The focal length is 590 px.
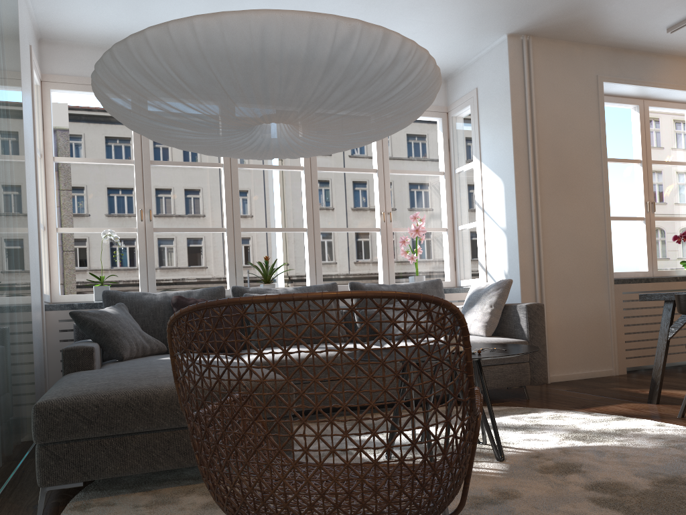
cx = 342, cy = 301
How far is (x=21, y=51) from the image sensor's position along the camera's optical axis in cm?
354

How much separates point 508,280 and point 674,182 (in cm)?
4937

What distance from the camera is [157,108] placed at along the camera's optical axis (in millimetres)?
2289

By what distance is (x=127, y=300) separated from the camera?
3.98 m

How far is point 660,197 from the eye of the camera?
1807 inches

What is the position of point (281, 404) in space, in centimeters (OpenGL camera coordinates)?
(-25, -41, -240)

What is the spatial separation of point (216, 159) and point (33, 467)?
191 ft

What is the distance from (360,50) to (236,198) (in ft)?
9.85

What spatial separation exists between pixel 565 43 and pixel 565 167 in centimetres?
103

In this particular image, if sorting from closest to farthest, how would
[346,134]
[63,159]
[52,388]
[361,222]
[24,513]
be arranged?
[24,513], [52,388], [346,134], [63,159], [361,222]

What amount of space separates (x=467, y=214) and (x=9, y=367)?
29945 millimetres

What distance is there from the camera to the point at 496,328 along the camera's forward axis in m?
4.35

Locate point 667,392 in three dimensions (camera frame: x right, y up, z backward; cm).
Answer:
(220, -61, -402)

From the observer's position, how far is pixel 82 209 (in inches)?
2264

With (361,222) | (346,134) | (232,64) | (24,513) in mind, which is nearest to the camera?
(232,64)

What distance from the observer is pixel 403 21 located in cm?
440

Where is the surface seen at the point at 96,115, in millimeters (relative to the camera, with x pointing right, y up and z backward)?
(-23827, 17976, -57179)

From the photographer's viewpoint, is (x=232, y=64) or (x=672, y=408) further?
(x=672, y=408)

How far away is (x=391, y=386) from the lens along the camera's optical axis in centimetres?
365

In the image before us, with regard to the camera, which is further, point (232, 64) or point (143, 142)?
point (143, 142)

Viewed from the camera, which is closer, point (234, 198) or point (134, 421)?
point (134, 421)

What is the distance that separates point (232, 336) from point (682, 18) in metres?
4.20

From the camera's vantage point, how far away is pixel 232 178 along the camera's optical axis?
16.0ft
